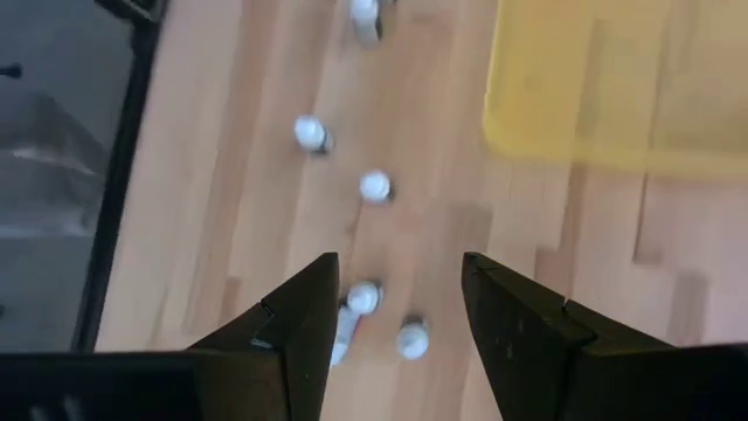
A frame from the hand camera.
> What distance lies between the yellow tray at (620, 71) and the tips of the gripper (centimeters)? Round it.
~23 cm
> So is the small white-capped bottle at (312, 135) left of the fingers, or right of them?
left
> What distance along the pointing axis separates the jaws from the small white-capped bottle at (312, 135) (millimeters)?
~139 mm
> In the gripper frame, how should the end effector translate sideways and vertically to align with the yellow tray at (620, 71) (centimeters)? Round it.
right: 15 cm / up: 5 cm
